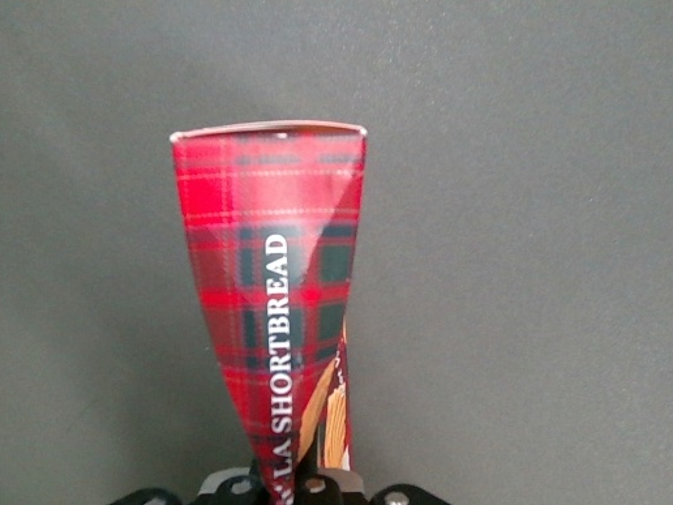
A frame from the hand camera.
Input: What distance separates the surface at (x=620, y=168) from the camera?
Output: 20.8 cm
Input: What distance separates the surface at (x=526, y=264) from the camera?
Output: 21.2 cm
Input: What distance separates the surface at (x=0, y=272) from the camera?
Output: 21.1 cm
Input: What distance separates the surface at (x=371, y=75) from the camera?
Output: 20.4 cm
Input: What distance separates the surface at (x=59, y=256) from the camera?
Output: 21.0 cm
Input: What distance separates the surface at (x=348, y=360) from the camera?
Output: 21.6 cm
